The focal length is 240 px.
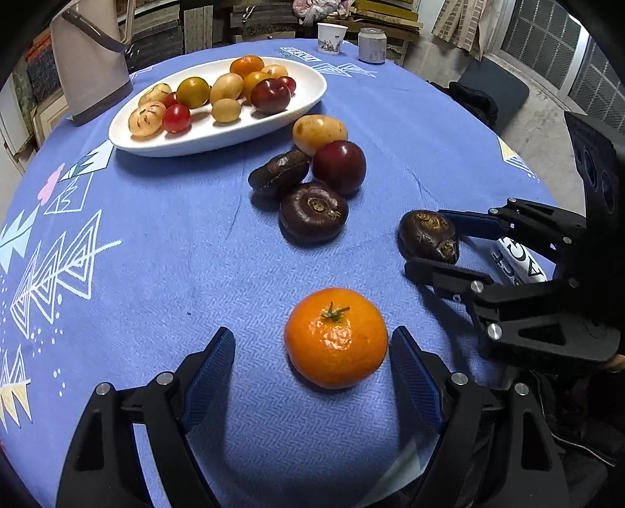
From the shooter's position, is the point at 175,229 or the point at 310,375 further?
the point at 175,229

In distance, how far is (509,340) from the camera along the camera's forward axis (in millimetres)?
73

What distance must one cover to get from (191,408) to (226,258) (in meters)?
0.095

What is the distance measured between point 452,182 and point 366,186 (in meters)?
0.101

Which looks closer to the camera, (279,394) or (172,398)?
(172,398)

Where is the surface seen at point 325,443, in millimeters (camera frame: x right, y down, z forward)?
(6, 87, 95)

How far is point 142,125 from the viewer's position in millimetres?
165

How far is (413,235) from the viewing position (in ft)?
0.468

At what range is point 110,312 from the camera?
0.113m

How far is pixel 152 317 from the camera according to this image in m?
0.117

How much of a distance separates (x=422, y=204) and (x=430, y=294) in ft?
0.265

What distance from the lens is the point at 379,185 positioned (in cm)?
18.5

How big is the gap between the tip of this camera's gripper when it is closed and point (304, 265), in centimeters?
3.8

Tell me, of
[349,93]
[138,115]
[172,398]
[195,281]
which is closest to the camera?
[172,398]

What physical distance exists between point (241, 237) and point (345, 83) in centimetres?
32.2

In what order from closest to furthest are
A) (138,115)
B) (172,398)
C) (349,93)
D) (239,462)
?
(172,398)
(239,462)
(138,115)
(349,93)

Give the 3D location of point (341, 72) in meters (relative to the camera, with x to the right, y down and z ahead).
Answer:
(0.051, -0.351, 0.329)

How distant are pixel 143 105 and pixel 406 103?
354mm

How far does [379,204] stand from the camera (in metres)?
0.174

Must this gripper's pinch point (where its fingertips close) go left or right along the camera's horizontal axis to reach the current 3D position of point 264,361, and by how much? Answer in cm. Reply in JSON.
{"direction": "left", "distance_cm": 2.5}

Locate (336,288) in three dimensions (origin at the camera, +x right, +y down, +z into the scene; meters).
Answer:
(0.010, 0.010, 0.106)

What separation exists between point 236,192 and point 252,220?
0.102 ft

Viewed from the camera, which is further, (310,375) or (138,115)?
(138,115)

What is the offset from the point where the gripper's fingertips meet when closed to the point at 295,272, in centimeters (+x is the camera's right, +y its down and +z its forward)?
(-1.0, -3.1, 1.1)

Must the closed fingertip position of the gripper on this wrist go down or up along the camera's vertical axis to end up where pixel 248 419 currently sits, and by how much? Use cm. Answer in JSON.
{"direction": "down", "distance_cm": 4.1}

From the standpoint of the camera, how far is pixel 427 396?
70 mm

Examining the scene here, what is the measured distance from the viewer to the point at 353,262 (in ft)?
0.487
